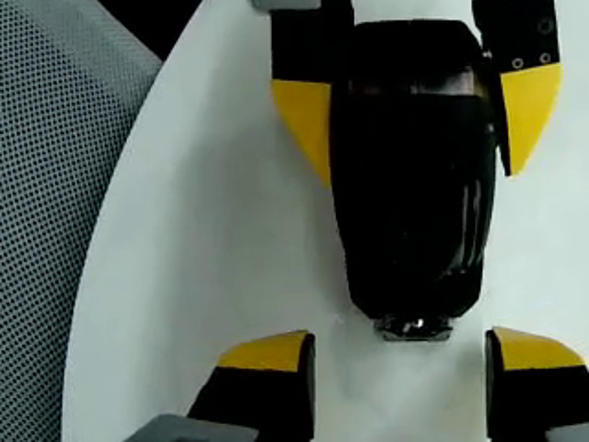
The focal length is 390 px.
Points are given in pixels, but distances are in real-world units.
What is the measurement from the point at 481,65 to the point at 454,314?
0.262ft

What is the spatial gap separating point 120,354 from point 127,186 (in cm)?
9.5

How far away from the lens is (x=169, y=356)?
0.165m

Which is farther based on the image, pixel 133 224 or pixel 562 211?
pixel 133 224

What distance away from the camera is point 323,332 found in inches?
5.94

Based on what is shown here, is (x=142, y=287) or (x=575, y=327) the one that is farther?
(x=142, y=287)

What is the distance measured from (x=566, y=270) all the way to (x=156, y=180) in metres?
0.208

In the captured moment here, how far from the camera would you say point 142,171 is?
217mm

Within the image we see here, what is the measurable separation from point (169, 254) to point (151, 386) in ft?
0.214

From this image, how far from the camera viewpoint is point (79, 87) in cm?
23.4

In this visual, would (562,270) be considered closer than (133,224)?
Yes

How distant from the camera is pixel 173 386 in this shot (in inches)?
6.25

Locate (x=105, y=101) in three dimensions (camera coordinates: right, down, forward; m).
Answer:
(-0.143, -0.077, 0.252)

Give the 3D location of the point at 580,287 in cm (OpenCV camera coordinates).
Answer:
(11.1, 3.2, 12.4)

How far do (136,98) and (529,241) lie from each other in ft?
0.896

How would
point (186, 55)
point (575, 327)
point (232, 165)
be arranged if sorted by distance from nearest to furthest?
1. point (575, 327)
2. point (232, 165)
3. point (186, 55)

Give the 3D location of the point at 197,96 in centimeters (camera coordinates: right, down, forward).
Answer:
(-6.4, -7.5, 23.3)

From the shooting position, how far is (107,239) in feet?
0.669

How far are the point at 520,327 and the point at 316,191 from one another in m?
0.106

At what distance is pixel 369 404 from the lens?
13.4cm

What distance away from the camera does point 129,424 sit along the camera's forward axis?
15.6cm

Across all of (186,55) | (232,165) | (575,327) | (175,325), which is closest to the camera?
(575,327)

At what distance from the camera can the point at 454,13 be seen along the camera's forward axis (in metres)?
0.207
